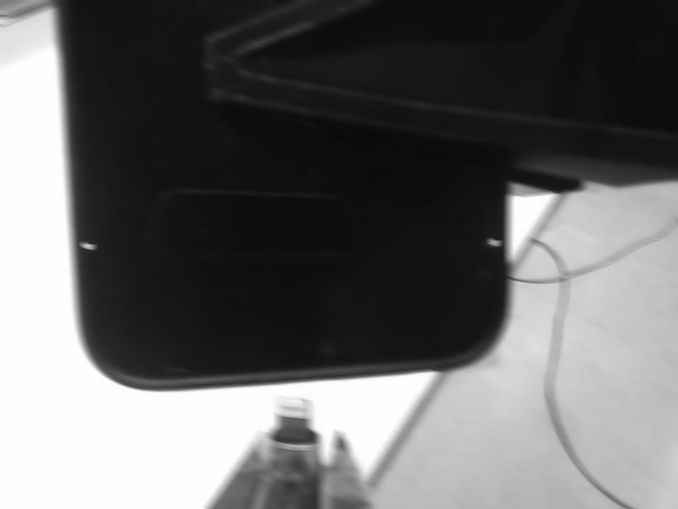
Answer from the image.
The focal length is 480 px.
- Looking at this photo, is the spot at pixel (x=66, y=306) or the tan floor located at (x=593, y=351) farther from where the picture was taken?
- The tan floor located at (x=593, y=351).
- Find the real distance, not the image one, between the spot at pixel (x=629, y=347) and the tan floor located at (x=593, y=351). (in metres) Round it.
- About 0.1 m.
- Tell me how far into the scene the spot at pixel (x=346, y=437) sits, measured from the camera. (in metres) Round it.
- About 0.3 m.
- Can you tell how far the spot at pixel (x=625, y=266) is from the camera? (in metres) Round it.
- About 1.7 m.
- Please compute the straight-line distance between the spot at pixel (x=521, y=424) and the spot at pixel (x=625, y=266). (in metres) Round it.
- About 0.7 m.
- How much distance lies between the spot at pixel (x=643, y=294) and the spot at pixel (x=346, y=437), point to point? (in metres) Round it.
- About 1.7 m.
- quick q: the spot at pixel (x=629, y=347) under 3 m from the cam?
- Yes.
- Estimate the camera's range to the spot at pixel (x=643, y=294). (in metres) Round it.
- About 1.6 m.
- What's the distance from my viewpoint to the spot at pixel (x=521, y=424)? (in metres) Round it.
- About 1.4 m.
